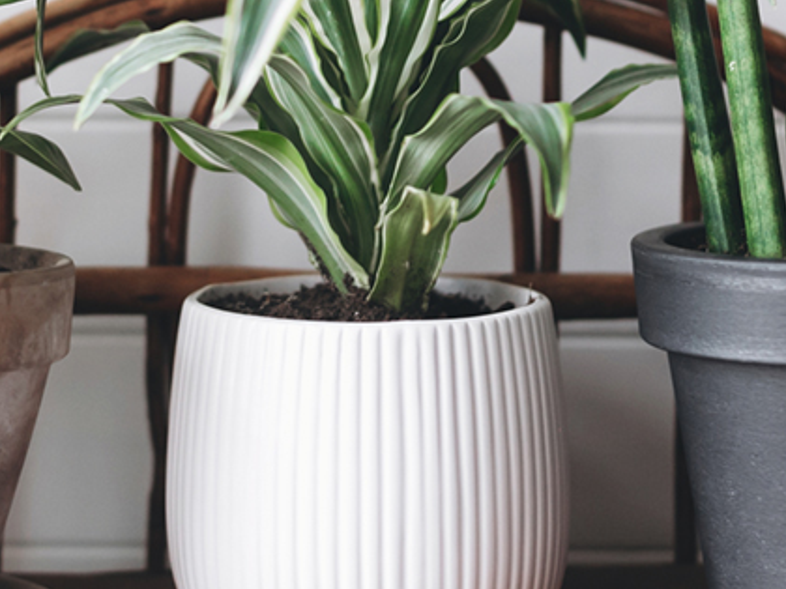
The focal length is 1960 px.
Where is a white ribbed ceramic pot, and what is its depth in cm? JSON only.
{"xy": [369, 483], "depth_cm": 61.3}
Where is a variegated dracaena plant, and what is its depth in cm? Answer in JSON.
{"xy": [378, 32], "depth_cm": 63.8}
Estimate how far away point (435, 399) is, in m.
0.62
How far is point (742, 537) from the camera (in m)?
0.62
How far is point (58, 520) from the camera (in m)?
0.83
